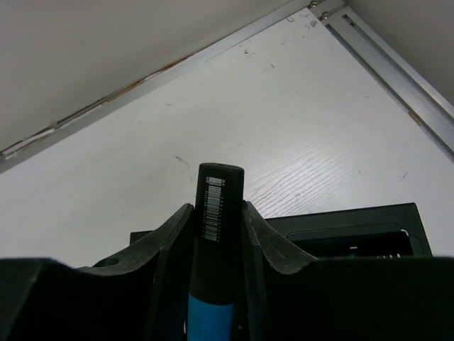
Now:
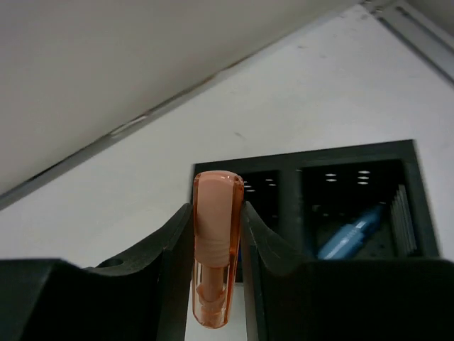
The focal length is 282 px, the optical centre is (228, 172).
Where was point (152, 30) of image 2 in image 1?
[54, 21]
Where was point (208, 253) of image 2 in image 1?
moved
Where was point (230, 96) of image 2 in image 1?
[165, 108]
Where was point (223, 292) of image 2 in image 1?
moved
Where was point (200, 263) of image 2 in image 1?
moved
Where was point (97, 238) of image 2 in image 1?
out of view
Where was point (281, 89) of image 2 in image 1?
[227, 103]
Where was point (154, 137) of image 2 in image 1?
[69, 160]
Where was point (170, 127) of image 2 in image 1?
[90, 147]
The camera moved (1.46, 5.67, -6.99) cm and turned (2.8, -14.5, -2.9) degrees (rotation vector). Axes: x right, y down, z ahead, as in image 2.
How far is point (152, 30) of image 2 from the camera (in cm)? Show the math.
Match in image 1: (54, 21)
Lens distortion: small
With the camera's turn undone = (54, 21) rotated by (-2.8, 14.5, 2.9) degrees = (150, 47)
Parallax in y = 47 - 30 = 17 px
Pixels from centre = 47 - 172 = -125 px
Depth = (focal length * move down - pixels from centre * move ahead) / parallax = (282 * 5.67 - (-125) * (-6.99)) / 17 = (1598.94 - 873.75) / 17 = 725.19 / 17 = 42.7 cm
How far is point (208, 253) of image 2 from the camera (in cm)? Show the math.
Match in image 1: it moved, so can't triangulate
Depth by eye: about 14.2 cm
